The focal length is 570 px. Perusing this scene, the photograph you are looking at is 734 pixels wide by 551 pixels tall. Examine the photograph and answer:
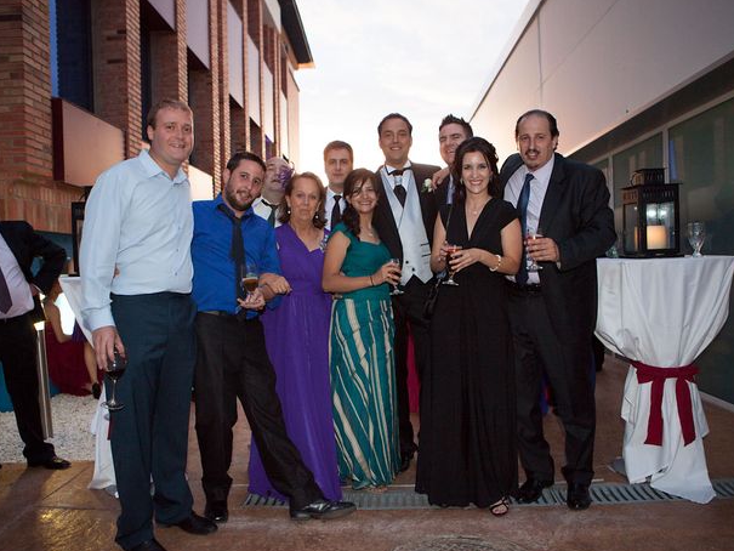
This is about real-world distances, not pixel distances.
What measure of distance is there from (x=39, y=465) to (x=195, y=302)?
2.17m

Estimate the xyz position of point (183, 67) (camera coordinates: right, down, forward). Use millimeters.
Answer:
(-3520, -3998, 10857)

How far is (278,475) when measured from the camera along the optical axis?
315 cm

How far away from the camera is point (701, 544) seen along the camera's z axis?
2732 millimetres

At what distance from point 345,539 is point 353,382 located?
91 cm

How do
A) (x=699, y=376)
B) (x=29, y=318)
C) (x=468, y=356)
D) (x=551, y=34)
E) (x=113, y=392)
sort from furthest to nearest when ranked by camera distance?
1. (x=551, y=34)
2. (x=699, y=376)
3. (x=29, y=318)
4. (x=468, y=356)
5. (x=113, y=392)

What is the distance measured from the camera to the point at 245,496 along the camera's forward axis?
3488mm

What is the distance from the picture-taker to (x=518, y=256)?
3137 mm

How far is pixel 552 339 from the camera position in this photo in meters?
3.26

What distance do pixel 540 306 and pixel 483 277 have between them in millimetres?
415

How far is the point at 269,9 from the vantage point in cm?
1971

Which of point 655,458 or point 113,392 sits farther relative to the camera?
point 655,458

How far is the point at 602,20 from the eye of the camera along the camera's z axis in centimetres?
733

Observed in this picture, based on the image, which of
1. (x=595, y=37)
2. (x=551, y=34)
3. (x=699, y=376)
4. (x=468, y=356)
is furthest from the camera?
(x=551, y=34)

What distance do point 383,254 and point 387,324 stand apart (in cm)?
44

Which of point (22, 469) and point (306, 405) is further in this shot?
point (22, 469)

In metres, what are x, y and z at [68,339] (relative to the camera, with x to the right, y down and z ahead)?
(-3.22, 0.69, 6.07)

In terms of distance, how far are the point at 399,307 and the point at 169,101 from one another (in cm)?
191

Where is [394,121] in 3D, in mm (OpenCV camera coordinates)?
(198, -1090, 4023)

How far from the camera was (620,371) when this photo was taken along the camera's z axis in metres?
7.15

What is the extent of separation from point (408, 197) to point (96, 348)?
220cm

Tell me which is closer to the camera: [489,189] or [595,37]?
[489,189]

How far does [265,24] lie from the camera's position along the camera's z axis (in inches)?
809
